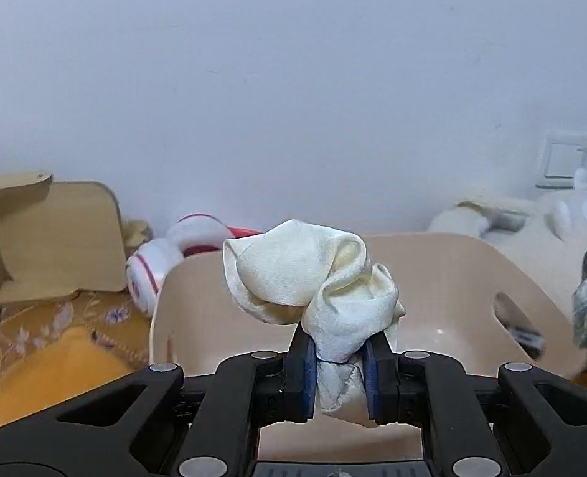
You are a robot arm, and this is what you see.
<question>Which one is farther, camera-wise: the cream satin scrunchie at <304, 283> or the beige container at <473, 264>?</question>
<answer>The beige container.</answer>
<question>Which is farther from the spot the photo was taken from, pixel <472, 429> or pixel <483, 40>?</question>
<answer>Pixel <483, 40>.</answer>
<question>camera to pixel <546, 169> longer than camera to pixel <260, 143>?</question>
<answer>Yes.</answer>
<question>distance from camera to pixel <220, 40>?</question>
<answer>About 465 millimeters.</answer>
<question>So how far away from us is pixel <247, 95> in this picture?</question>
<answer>About 501 millimeters.</answer>
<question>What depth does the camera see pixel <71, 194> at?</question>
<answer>About 456 millimeters.</answer>
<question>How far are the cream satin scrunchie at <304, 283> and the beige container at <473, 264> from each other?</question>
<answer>About 340 millimeters.</answer>
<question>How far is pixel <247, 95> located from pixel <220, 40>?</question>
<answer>About 71 millimeters.</answer>
